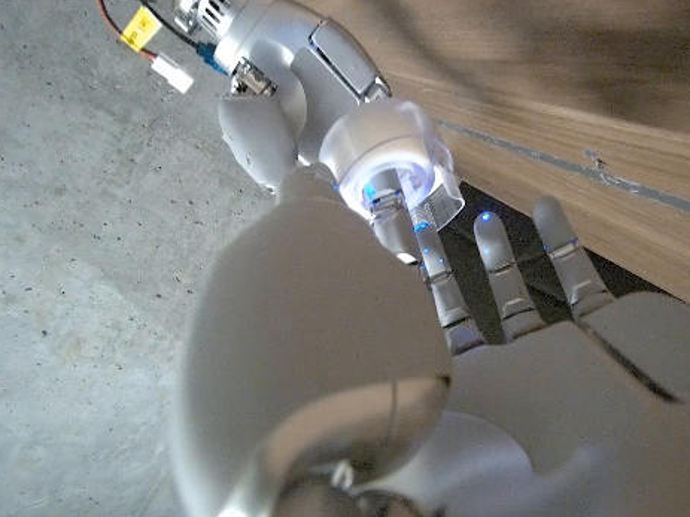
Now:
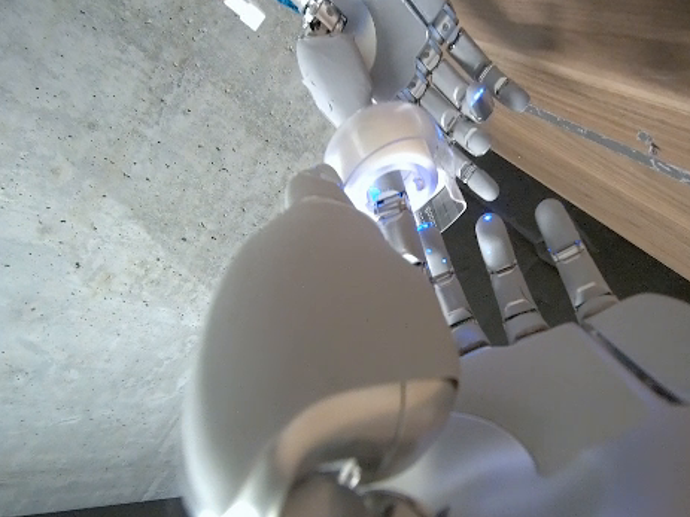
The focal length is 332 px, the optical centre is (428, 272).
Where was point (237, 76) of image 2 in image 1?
[208, 132]
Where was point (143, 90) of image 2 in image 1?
[113, 151]
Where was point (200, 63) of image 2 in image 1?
[170, 122]
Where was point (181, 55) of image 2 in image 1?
[150, 116]
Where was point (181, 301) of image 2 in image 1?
[157, 361]
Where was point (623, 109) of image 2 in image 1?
[565, 129]
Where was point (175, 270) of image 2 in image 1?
[150, 328]
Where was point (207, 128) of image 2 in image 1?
[179, 183]
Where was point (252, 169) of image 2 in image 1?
[227, 219]
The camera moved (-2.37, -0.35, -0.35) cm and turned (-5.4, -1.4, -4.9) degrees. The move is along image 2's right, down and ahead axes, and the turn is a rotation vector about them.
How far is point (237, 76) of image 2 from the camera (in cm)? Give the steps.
In image 1: (208, 132)
Lens distortion: small, but non-square pixels can throw off triangulation
Depth by eye ≈ 61.9 cm
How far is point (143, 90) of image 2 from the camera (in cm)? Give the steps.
In image 1: (113, 151)
Lens distortion: small, but non-square pixels can throw off triangulation
Depth by eye ≈ 56.5 cm
